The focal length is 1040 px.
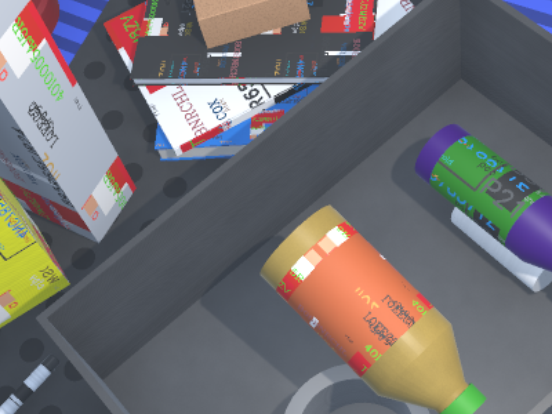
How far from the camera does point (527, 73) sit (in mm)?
752

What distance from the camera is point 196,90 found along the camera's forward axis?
0.848 m

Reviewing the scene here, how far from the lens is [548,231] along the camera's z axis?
0.673 meters

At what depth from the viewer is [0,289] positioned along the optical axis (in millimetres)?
765

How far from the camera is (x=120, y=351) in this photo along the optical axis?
2.469 ft

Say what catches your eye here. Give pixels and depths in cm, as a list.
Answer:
- pen (10, 406): 75.6 cm

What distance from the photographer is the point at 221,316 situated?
77.2 cm

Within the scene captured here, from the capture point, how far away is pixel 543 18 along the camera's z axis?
861 mm

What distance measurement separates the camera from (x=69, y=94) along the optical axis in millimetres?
717
